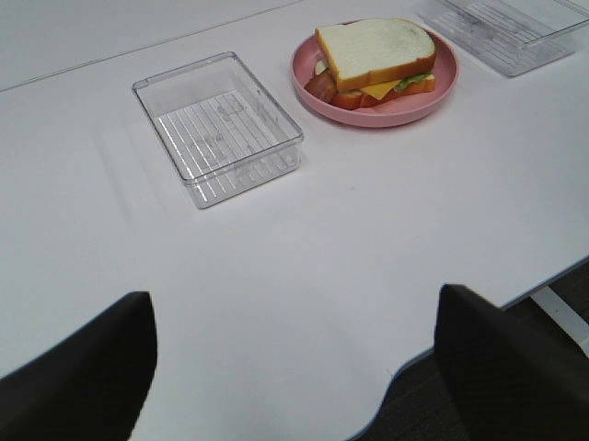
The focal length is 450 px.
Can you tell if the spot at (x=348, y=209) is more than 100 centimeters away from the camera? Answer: No.
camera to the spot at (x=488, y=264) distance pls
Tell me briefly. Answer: It's roughly 41.1 centimeters from the lens.
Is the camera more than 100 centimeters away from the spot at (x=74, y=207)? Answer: No.
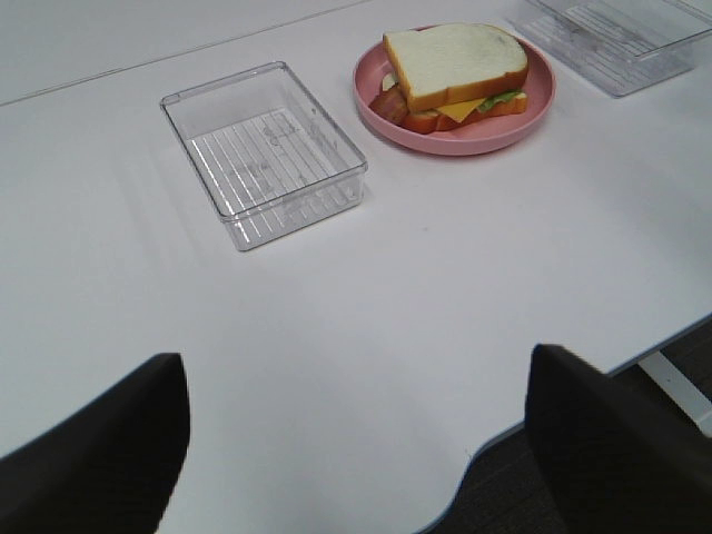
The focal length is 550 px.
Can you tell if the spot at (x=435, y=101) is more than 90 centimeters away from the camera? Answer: No.
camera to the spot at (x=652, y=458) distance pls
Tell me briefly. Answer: It's roughly 7.6 centimeters from the lens.
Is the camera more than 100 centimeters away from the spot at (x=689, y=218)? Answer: No.
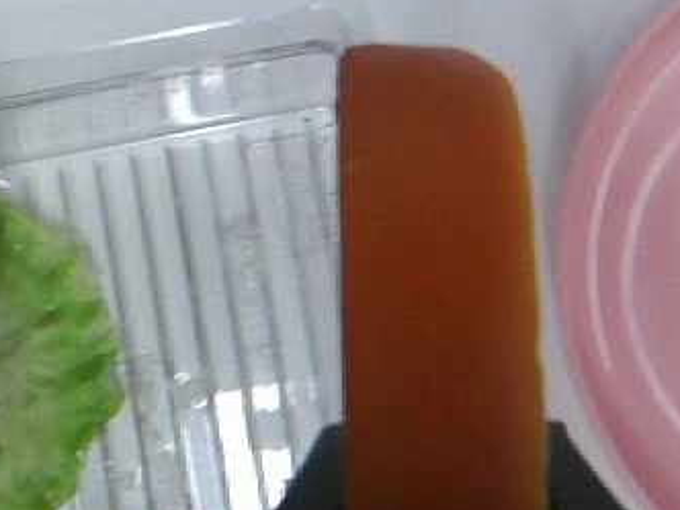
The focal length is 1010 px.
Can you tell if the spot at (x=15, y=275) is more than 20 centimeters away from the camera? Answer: Yes.
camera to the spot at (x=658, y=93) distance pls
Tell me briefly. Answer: It's roughly 30.8 centimeters from the lens.
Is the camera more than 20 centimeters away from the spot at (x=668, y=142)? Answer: Yes.
